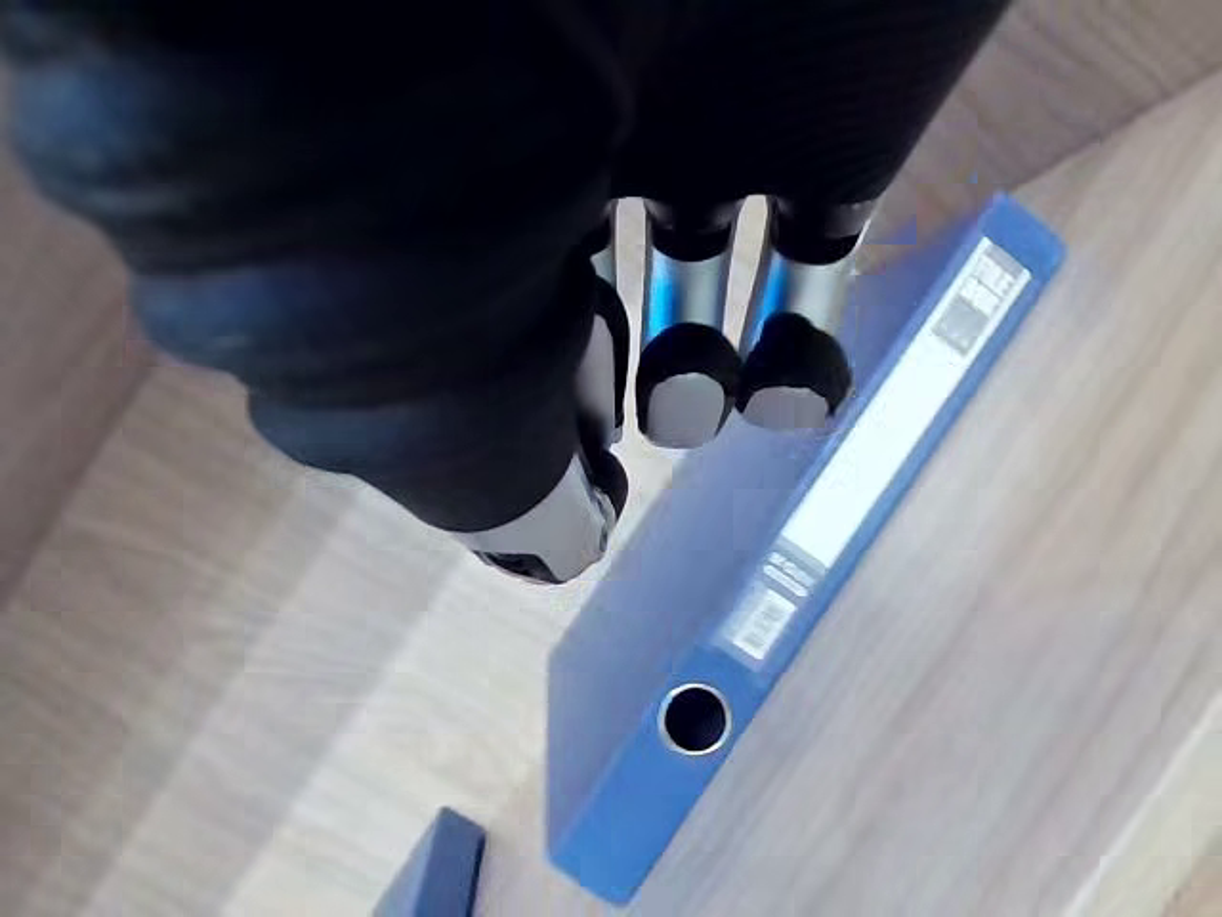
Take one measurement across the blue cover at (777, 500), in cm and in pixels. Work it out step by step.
Actual size ≈ 32.9 cm
Opposite edges: (548, 839), (966, 222)
Size in pixels = √((966 − 548)² + (839 − 222)²) = 745 px
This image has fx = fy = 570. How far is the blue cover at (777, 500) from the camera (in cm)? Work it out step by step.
Depth = focal length × actual size / size in pixels = 570 × 32.9 / 745 = 25.2 cm
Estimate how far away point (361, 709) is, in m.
0.43
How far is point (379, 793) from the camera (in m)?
0.43
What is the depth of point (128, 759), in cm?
40.9
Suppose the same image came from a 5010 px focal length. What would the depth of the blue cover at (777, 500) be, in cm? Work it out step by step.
Depth = focal length × actual size / size in pixels = 5010 × 32.9 / 745 = 221.2 cm
